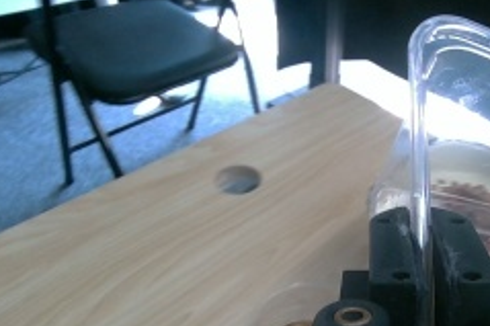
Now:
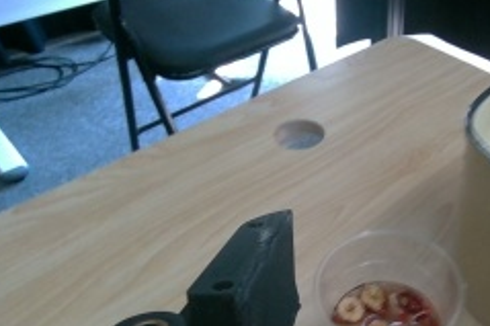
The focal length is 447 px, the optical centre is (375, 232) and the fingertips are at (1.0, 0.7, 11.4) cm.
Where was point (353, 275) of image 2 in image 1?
[283, 316]
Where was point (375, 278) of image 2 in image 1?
[300, 319]
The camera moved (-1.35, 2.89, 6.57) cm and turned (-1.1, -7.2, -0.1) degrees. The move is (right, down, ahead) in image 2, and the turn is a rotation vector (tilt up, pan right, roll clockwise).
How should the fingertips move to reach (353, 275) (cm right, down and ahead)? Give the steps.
Same point in image 1: (283, 316)
Lens distortion: small
Without the rotation = (283, 316) rotated by (1.1, 7.2, 0.1) degrees = (340, 306)
Shift in y = 306 − 275 = 31 px
Pixels from centre = 306 − 232 = 74 px
Depth = (focal length × move down − pixels from centre × move ahead) / shift = (447 × 2.89 − 74 × 6.57) / 31 = (1291.83 − 486.18) / 31 = 805.65 / 31 = 26.0 cm
Right of the camera = (x − centre x) × depth / focal length = (353 − 375) × 26.0 / 447 = -1.3 cm
Down from the camera = (y − centre y) × depth / focal length = (275 − 232) × 26.0 / 447 = 2.5 cm
From the fingertips = (right, down, depth) − fingertips = (-1.3, 2.5, 26.0) − (1.0, 0.7, 11.4) = (-2.3, 1.8, 14.6) cm
If I closed now, would that point be between the fingertips? no
